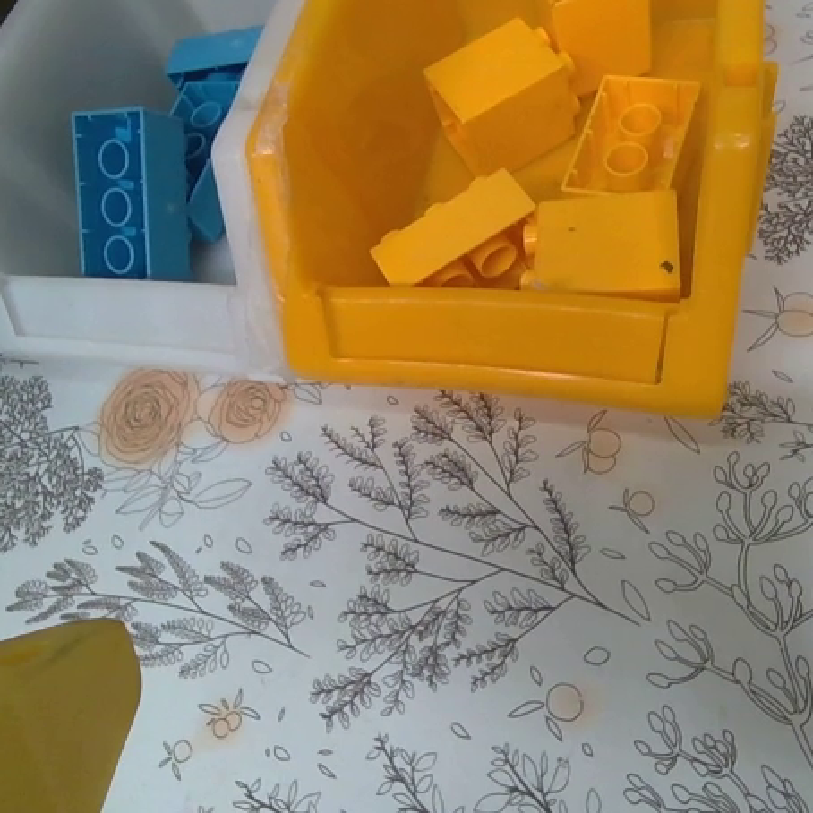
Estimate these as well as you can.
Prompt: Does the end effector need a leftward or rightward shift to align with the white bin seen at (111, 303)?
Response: left

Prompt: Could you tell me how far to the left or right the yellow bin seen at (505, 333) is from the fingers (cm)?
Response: 0.8 to the right

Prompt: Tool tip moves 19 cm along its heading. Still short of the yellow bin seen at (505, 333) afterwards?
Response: No

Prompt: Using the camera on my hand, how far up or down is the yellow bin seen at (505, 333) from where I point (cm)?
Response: 0.7 up

